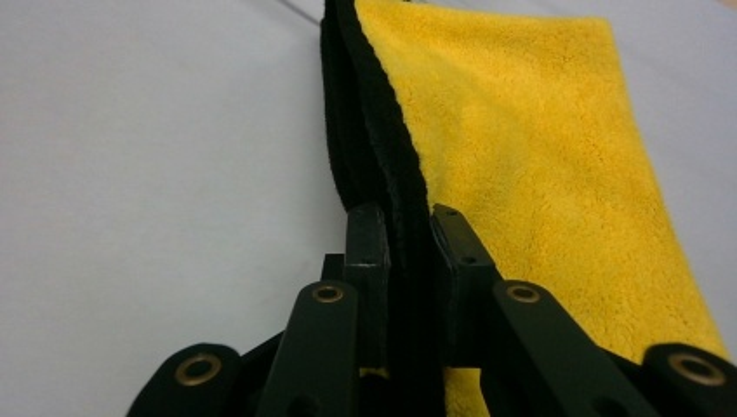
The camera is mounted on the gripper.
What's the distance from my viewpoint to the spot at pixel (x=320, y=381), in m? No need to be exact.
Approximately 0.05 m.
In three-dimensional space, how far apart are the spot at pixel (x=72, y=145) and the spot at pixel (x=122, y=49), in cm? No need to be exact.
Roughly 5 cm in a straight line.
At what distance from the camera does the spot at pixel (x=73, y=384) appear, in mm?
Roughly 117 mm from the viewpoint.
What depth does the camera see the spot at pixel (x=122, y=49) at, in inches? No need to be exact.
Its depth is about 7 in.
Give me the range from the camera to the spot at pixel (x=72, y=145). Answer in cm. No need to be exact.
Approximately 15 cm.
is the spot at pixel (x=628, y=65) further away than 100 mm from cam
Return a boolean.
True
